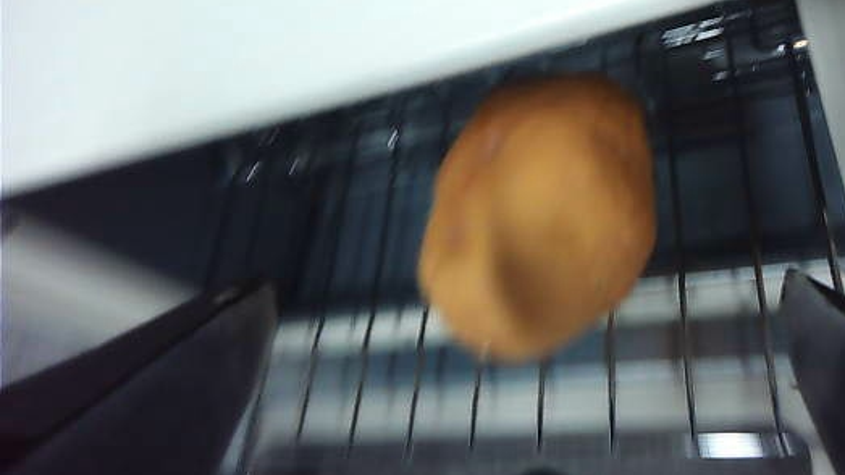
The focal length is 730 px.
The tan-brown potato has a width of 0.063 metres.
